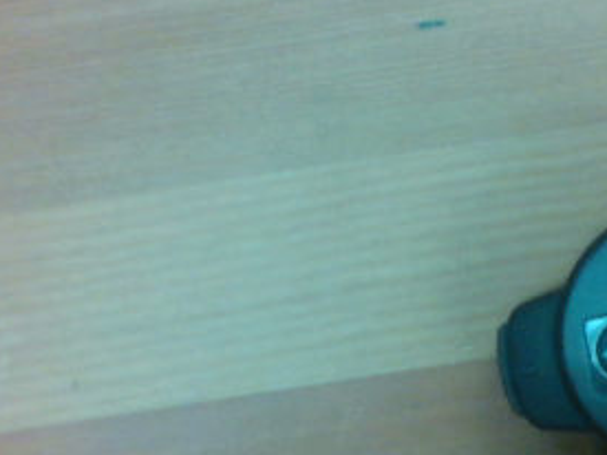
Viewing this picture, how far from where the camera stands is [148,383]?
27.4 centimetres

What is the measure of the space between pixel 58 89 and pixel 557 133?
4.05 inches

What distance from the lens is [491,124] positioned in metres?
0.27

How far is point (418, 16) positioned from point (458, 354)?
0.230 feet

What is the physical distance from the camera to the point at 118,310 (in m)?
0.28

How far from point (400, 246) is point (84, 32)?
79mm

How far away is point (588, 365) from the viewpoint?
0.750 feet

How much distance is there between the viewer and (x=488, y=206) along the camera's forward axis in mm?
271

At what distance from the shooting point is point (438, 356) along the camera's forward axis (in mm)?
269

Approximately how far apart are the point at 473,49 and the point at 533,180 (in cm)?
3.0

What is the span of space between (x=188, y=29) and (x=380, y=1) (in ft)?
0.13

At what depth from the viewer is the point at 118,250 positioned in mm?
277

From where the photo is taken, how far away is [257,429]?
271 millimetres

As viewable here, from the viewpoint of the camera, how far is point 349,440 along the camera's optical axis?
0.27 meters

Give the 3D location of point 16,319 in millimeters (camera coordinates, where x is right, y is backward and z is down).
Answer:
(-58, -277, 19)

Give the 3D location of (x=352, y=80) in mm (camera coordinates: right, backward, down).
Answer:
(10, -276, -30)

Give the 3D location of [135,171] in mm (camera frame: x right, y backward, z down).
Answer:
(-34, -278, -11)

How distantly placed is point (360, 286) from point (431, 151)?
0.03 m
